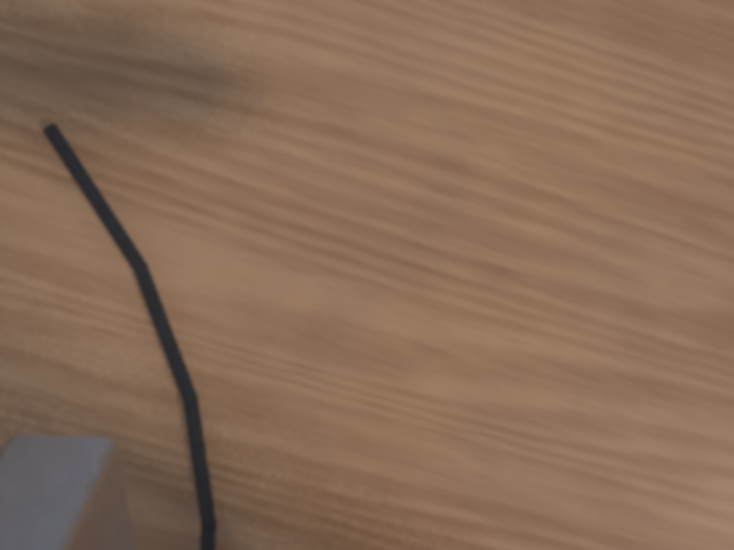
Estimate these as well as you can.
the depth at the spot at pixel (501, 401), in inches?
9.6 inches
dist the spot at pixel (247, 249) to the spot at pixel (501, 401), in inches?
3.4 inches
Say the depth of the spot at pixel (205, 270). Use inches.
9.6 inches
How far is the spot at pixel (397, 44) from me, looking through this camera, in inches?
9.6 inches
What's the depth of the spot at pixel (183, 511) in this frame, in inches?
9.5 inches
